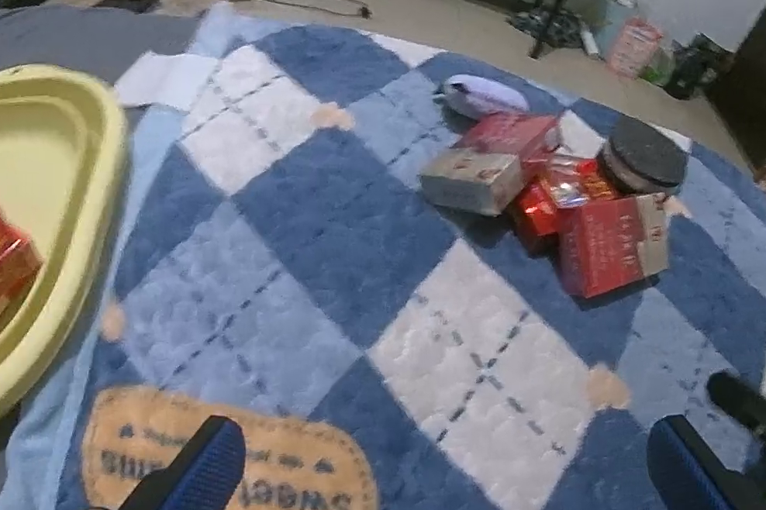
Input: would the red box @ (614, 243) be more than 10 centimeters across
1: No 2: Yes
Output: 1
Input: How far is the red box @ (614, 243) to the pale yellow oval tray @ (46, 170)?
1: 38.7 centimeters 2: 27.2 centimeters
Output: 1
